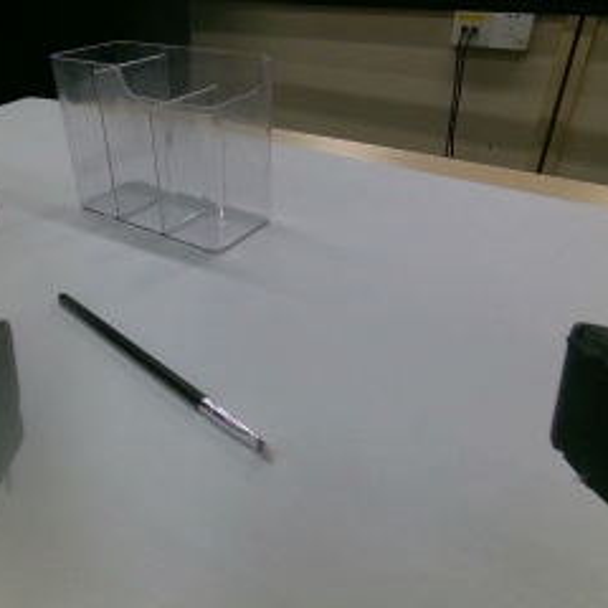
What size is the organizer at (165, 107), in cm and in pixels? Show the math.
Physical span ≈ 12.1 cm
Edges: (160, 46), (160, 234)
Span in pixels = 234 − 46 = 188 px
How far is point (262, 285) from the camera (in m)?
0.295
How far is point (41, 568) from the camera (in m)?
0.166
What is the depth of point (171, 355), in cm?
24.8
